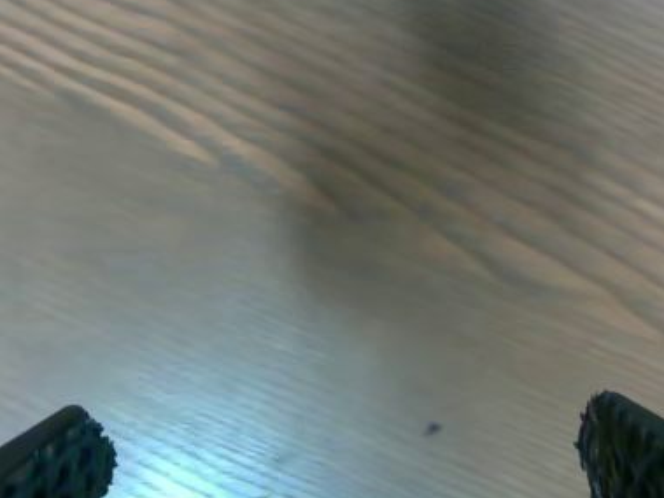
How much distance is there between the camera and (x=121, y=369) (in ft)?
0.806

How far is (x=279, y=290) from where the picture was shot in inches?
9.92

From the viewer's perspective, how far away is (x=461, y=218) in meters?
0.259

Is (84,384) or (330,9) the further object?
(330,9)

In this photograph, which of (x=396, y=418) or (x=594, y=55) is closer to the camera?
(x=396, y=418)

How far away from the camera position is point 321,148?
259 mm

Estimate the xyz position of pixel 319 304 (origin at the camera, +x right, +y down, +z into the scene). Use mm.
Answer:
(-5, 24, 252)

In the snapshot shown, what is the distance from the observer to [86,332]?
0.247m

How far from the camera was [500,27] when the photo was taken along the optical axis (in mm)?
270

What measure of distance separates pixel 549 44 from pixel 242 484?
24.6 cm

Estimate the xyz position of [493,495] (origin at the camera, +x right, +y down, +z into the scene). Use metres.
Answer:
(0.070, 0.106, 0.247)

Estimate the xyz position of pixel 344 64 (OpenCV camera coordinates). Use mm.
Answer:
(6, -87, 264)

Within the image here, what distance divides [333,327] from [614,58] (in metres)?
0.187

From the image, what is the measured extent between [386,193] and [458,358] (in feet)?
0.263

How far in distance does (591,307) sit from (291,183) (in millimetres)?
147

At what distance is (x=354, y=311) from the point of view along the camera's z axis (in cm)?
25.3

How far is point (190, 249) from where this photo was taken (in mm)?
252

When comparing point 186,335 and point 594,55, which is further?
point 594,55

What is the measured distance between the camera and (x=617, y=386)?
0.254 m

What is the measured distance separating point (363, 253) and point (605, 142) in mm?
127

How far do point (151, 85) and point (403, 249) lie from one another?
0.451 ft
